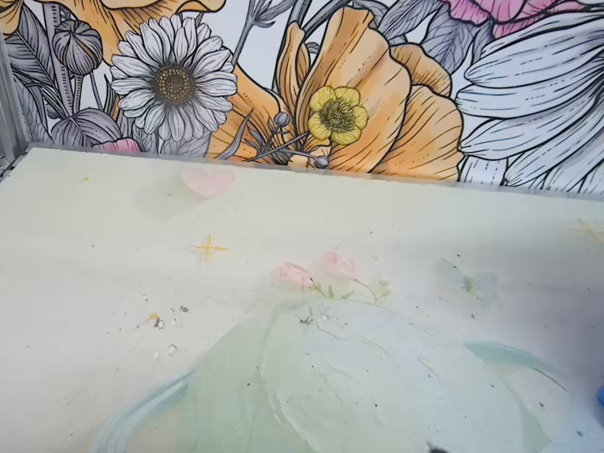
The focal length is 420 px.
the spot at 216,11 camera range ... 38 cm
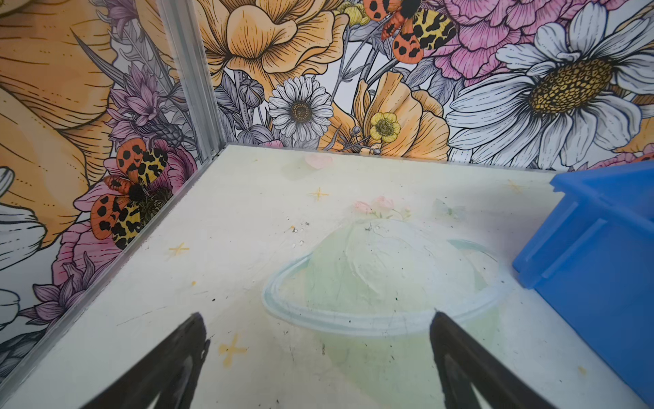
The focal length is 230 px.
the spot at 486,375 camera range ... 7 cm
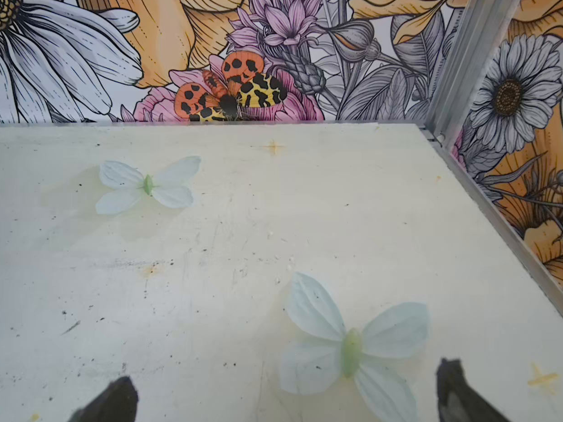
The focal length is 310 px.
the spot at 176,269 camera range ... 24 cm
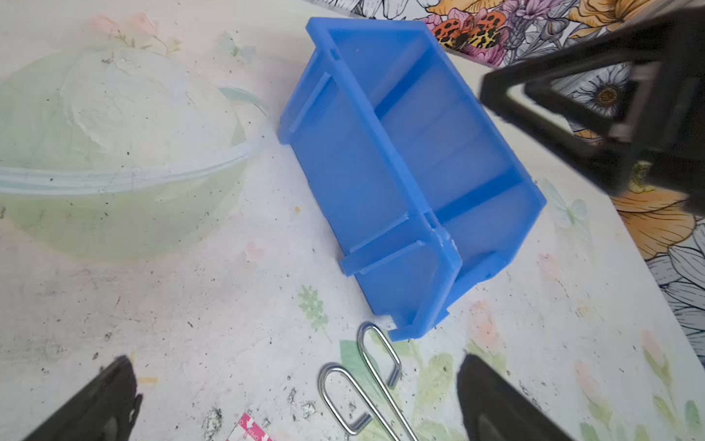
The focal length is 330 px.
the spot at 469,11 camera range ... 58 cm
